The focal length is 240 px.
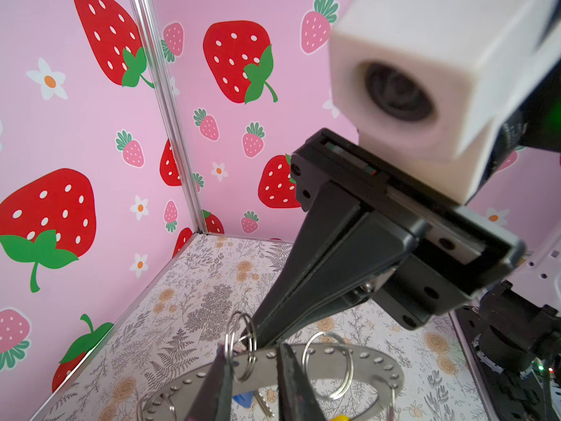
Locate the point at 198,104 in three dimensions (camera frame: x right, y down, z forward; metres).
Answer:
(-0.242, -0.287, 0.672)

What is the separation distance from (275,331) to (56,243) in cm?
54.4

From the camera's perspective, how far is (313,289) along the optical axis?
0.103 m

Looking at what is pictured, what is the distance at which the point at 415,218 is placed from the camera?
10.4cm

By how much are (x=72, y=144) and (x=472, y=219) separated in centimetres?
62.2

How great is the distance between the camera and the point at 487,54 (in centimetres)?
4.8

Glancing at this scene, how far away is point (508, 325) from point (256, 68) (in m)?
0.660

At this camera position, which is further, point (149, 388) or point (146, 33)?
point (146, 33)

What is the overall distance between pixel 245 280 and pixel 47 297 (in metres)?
0.419

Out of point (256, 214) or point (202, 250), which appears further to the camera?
point (256, 214)

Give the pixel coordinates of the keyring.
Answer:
(349,371)

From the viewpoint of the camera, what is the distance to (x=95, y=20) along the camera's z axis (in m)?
0.484

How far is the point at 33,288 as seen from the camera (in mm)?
381

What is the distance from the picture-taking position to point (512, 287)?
1.223 feet

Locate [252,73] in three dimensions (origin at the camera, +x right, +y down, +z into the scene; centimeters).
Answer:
(-7.4, -32.1, 60.0)

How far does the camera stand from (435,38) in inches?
2.07

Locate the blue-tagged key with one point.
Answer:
[244,399]

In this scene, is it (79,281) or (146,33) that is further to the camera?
(146,33)

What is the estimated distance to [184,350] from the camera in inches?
18.22
